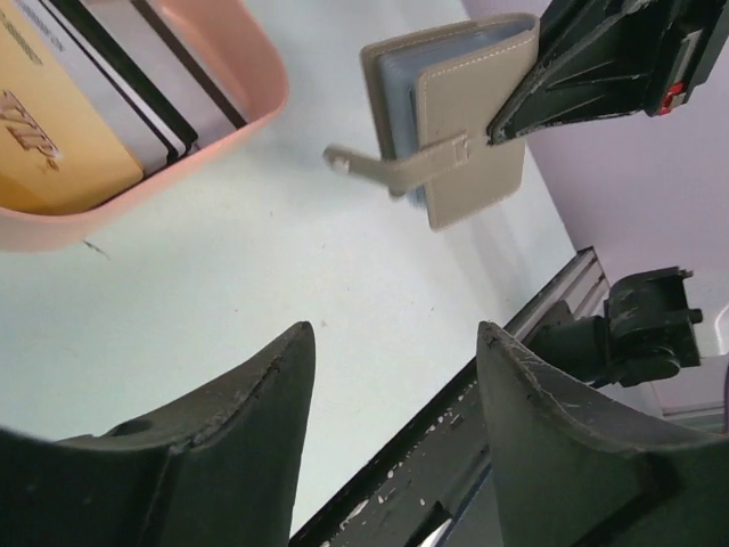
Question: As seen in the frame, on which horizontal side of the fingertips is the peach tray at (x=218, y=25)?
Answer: Left

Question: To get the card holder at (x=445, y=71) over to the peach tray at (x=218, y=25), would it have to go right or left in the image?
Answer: Left

